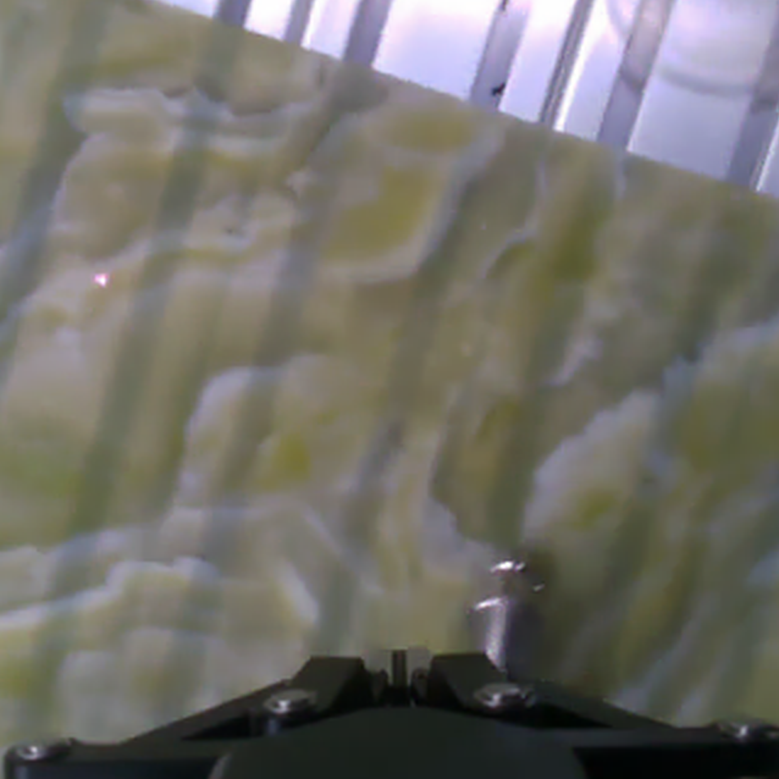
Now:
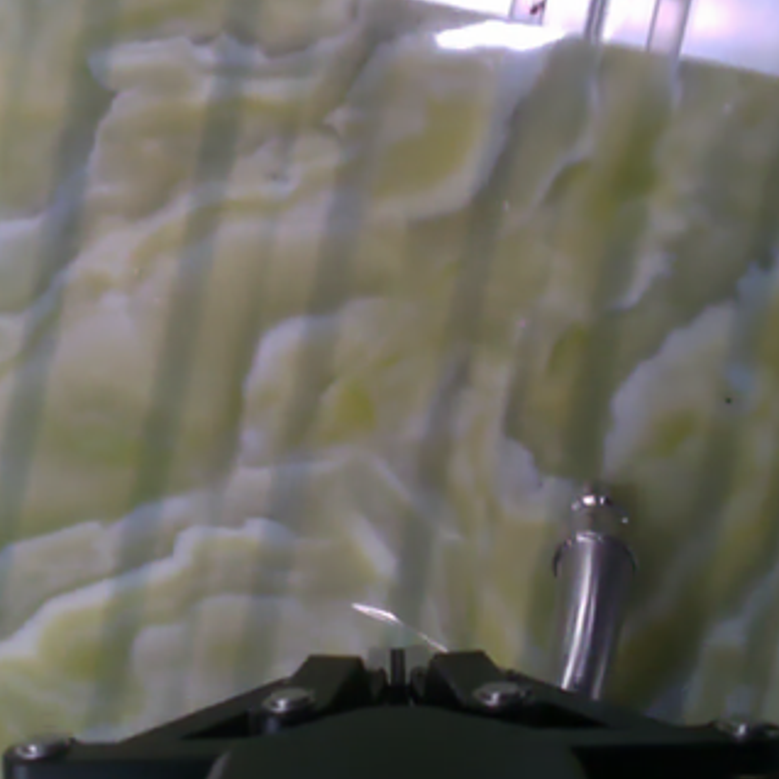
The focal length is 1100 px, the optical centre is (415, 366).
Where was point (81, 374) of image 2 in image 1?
[31, 404]
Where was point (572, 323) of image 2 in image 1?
[505, 396]
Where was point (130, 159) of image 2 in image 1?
[95, 202]
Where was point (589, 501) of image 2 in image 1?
[506, 567]
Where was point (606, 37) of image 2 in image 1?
[559, 127]
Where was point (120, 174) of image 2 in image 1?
[84, 215]
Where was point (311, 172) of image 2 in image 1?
[267, 229]
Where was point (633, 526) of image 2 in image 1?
[545, 594]
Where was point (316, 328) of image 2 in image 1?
[259, 379]
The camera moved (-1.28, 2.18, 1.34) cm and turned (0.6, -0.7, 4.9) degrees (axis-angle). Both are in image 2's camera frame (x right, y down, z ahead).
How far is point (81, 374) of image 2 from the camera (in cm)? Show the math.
Same point in image 1: (31, 404)
Lens distortion: small
With the camera's turn undone = (31, 404) rotated by (-0.6, 0.7, -4.9) degrees = (51, 447)
Shift in y = 447 - 374 = 73 px
Pixels from centre = 447 - 366 = 81 px
Depth = (focal length * move down - pixels from centre * move ahead) / shift = (1100 * 2.18 - 81 * 1.34) / 73 = (2398 - 108.54) / 73 = 2289.46 / 73 = 31.4 cm
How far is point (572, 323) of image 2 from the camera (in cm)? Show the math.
Same point in image 1: (505, 396)
Lens distortion: small
With the camera's turn undone = (505, 396) rotated by (-0.6, 0.7, -4.9) degrees = (521, 399)
Shift in y = 399 - 323 = 76 px
Pixels from centre = 399 - 366 = 33 px
Depth = (focal length * move down - pixels from centre * move ahead) / shift = (1100 * 2.18 - 33 * 1.34) / 76 = (2398 - 44.22) / 76 = 2353.78 / 76 = 31.0 cm
